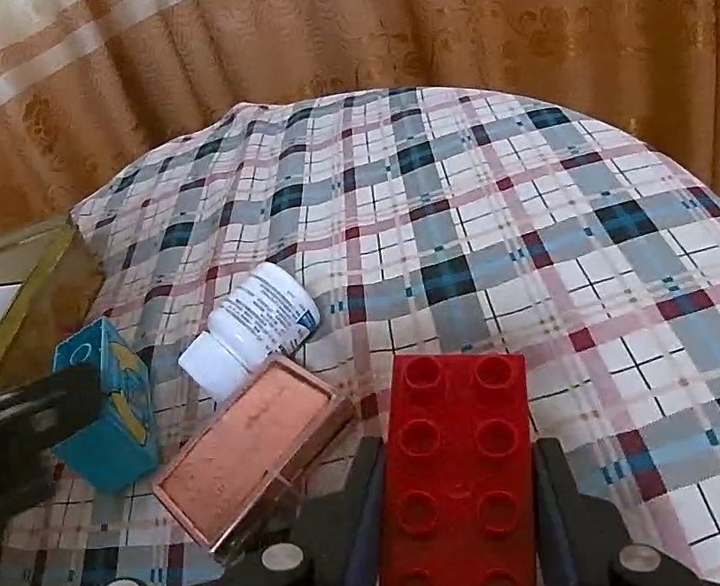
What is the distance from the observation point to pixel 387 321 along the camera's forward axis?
0.225 metres

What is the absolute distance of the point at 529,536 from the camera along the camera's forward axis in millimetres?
94

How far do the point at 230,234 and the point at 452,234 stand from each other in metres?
0.136

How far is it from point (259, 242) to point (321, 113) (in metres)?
0.139

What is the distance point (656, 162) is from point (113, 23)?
1.940ft

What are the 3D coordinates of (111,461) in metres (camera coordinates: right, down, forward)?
(-0.102, 0.065, 0.194)

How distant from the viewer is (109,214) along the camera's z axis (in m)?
0.395

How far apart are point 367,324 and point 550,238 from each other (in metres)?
0.086

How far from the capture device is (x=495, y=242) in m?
0.234

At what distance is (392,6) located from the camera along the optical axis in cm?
52.7

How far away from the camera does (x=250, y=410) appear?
0.193 meters

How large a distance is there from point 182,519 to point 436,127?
259mm

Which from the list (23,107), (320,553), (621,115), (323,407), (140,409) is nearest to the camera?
(320,553)

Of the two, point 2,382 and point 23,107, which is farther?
point 23,107

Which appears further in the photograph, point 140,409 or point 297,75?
point 297,75

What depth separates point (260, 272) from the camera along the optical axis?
0.721ft

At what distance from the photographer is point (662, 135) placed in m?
0.670

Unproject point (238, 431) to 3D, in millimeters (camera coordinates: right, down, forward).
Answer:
(-45, 49, 188)

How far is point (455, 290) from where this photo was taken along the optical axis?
22.3 centimetres

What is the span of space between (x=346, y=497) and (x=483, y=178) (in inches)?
8.30

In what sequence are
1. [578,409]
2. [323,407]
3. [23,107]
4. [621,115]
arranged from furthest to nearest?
1. [621,115]
2. [23,107]
3. [323,407]
4. [578,409]

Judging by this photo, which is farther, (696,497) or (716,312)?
(716,312)

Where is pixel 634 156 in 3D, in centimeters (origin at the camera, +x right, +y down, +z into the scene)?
(13.5, -7.0, 24.1)
